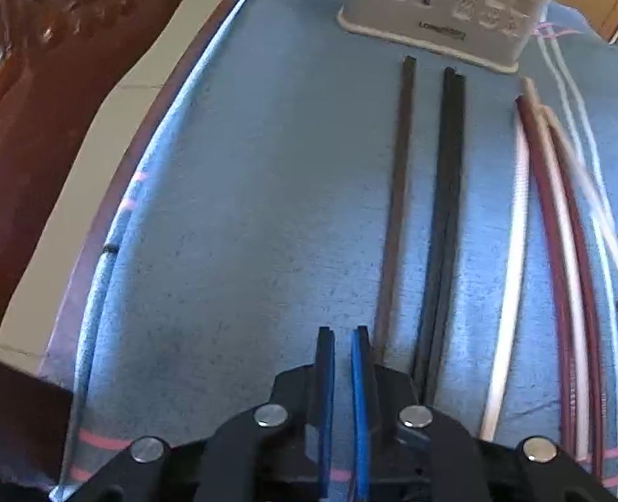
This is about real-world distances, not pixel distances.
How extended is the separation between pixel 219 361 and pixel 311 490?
0.07 metres

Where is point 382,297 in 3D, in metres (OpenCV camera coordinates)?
(0.028, 0.018, 0.152)

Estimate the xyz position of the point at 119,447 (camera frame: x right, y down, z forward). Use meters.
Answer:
(-0.064, 0.065, 0.110)

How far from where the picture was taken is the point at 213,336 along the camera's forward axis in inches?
5.35

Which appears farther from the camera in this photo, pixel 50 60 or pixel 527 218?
pixel 527 218

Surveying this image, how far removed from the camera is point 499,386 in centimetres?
13.5

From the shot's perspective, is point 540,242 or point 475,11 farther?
point 475,11

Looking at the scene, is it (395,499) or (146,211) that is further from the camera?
(146,211)

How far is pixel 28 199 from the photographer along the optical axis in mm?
84

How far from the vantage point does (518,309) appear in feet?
0.50

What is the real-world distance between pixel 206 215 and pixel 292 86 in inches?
3.70

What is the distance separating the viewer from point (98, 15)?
96mm

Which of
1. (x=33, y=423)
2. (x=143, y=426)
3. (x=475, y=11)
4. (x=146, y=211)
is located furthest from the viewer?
(x=475, y=11)

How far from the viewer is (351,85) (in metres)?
0.21

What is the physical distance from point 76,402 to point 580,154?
0.951 feet

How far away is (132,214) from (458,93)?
191 mm

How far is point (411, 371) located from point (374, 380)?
5.2 cm

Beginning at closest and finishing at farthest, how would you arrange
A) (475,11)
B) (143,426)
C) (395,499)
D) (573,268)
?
(395,499), (143,426), (573,268), (475,11)

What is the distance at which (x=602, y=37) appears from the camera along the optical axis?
67.0cm

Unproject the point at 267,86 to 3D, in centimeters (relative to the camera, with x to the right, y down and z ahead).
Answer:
(-2.2, -8.4, 19.2)

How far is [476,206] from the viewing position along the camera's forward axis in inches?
6.97

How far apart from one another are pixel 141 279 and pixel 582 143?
262mm

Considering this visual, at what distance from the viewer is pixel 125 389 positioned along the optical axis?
0.12 meters
